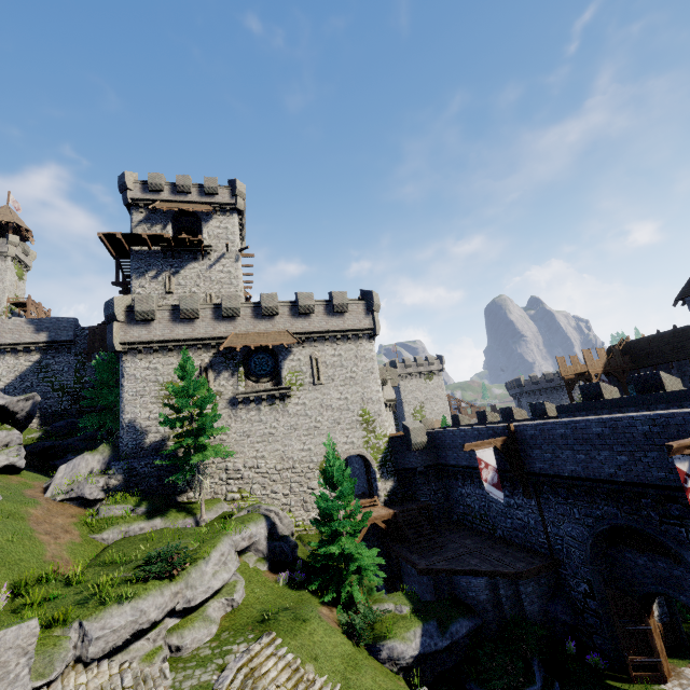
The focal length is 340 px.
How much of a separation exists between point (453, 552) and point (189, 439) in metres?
17.2

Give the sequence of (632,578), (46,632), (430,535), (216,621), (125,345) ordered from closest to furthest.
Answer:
(46,632), (216,621), (632,578), (430,535), (125,345)

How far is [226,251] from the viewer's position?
34.7m

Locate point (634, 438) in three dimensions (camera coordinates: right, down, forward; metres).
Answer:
(11.50, 3.71, 13.71)

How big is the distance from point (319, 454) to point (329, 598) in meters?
11.1

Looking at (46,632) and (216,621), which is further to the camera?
(216,621)

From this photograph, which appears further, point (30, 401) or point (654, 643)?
point (30, 401)

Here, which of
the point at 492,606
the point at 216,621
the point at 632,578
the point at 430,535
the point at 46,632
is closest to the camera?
the point at 46,632

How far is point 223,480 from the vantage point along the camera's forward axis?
23859 mm

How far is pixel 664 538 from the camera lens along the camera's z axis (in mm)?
13219

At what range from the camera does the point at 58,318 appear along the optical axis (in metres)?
35.6

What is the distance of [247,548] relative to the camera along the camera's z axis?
730 inches

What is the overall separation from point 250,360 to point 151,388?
23.9 feet

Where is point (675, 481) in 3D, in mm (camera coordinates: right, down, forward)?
(11973, 4941, 12500)

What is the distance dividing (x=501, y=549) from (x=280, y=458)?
15501 mm

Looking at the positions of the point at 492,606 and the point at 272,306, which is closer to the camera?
the point at 492,606

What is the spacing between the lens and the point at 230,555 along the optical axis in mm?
16438

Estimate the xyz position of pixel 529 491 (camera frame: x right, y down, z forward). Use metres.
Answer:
(10.17, 8.03, 18.97)

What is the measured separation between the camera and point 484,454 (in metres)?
18.6

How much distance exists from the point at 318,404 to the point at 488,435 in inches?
500

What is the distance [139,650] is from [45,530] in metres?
9.13

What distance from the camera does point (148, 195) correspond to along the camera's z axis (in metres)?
33.6

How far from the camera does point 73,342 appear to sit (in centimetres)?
3556
